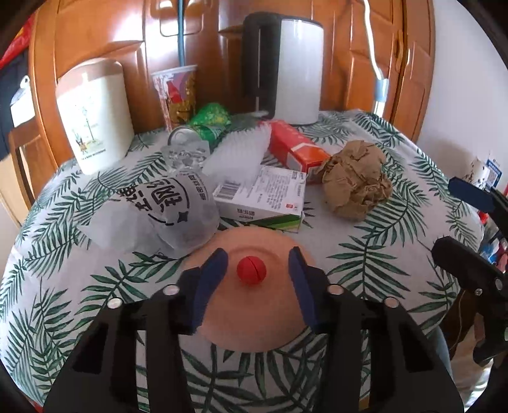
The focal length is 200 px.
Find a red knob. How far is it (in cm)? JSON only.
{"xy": [252, 269], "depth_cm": 11.0}
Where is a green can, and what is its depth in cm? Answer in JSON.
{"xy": [203, 126], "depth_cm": 22.7}
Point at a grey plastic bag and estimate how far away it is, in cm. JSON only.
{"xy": [178, 209], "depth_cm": 11.1}
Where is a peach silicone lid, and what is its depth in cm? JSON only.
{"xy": [254, 317], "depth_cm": 10.1}
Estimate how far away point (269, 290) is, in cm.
11.3
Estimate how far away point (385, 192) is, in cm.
15.7
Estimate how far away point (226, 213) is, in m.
0.168
